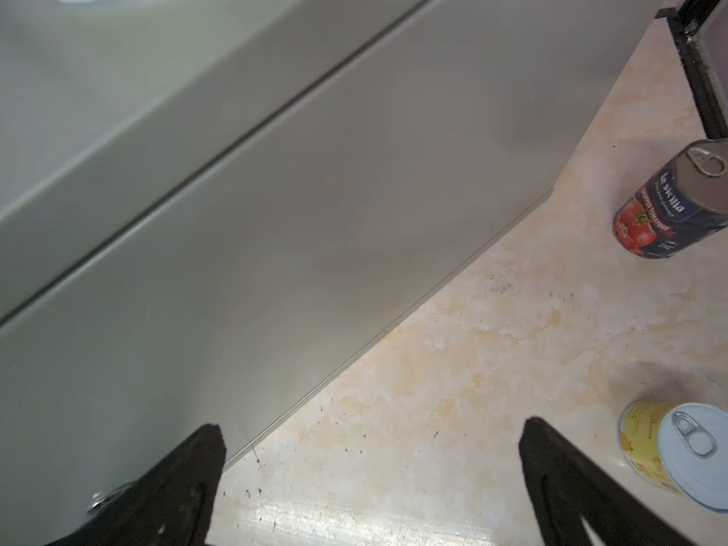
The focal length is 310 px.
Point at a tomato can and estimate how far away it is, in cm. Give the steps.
Location: (689, 200)
Edges: (671, 158), (711, 235)
Size in pixels = √((711 − 671)² + (235 − 158)²) = 87 px
Real size ≈ 7.7 cm
Depth = focal length × real size ÷ size in pixels = 310 × 7.7 ÷ 87 = 27.4 cm
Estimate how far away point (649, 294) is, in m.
0.348
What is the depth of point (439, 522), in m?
0.316
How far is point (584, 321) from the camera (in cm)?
35.2
